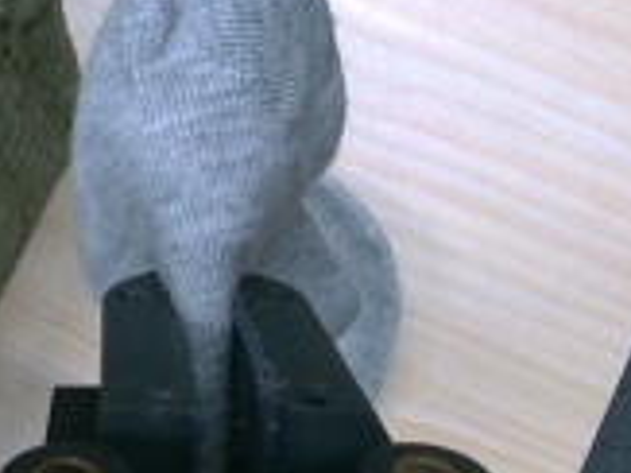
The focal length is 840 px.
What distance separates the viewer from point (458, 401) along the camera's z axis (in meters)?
0.28

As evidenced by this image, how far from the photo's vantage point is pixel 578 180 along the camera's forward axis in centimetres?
29.8

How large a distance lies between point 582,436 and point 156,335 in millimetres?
229

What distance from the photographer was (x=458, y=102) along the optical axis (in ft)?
0.97

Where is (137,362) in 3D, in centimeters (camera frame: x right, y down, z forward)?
(-1.8, 1.3, 8.4)

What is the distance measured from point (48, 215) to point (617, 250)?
18.4cm

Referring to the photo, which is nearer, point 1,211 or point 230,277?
point 230,277

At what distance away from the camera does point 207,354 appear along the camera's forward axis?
0.335ft

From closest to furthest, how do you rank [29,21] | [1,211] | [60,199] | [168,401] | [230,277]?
[168,401] → [230,277] → [29,21] → [1,211] → [60,199]

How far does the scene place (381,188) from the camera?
28.8 centimetres

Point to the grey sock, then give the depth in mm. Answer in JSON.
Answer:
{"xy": [214, 141], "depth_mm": 102}

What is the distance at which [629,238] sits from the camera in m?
0.30

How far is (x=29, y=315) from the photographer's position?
0.870 feet

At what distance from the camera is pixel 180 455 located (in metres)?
0.08

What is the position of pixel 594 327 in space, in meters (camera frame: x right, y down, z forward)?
(0.086, 0.030, 0.294)

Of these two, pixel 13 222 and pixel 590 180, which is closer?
pixel 13 222

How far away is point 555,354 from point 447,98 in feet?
0.29

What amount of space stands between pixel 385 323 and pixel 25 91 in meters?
0.13
